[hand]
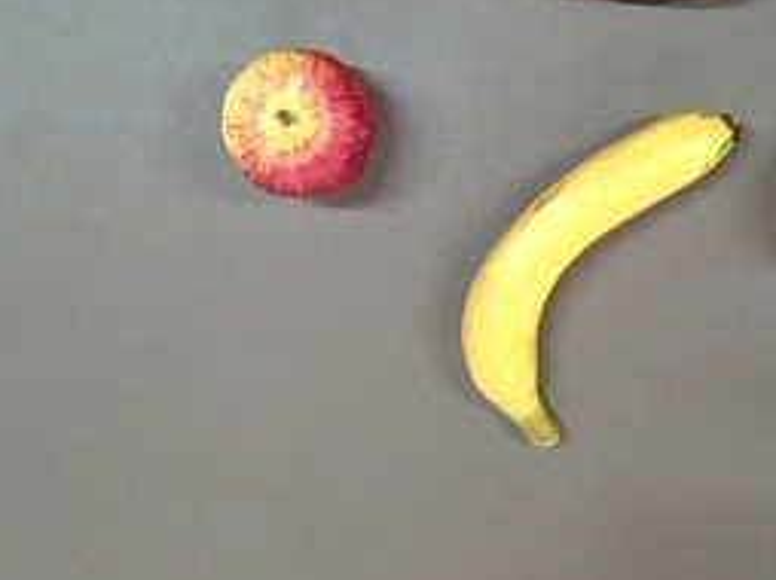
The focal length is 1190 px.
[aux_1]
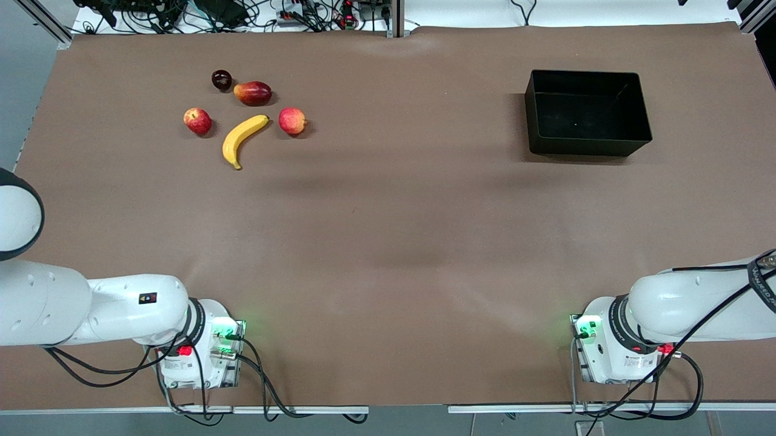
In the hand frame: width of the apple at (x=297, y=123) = 7.2 centimeters.
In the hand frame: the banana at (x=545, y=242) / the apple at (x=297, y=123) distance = 13.1 centimeters.
